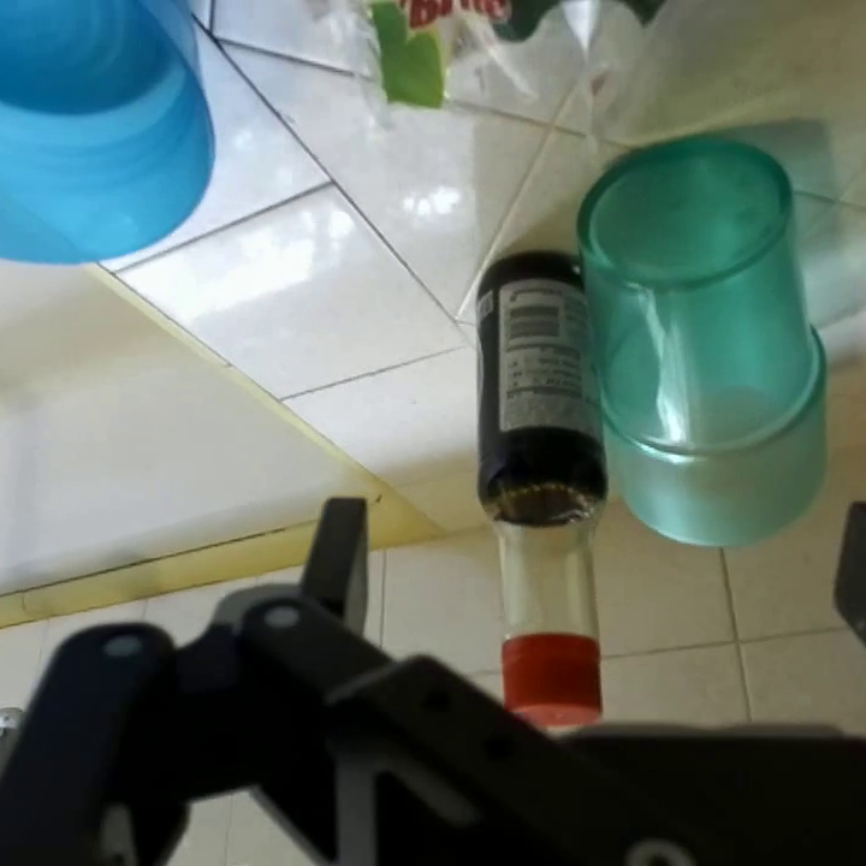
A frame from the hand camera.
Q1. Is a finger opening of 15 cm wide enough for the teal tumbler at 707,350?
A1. Yep.

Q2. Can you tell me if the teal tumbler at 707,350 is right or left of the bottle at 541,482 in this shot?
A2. Right.

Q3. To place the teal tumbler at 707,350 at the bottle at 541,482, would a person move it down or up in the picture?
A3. Down.

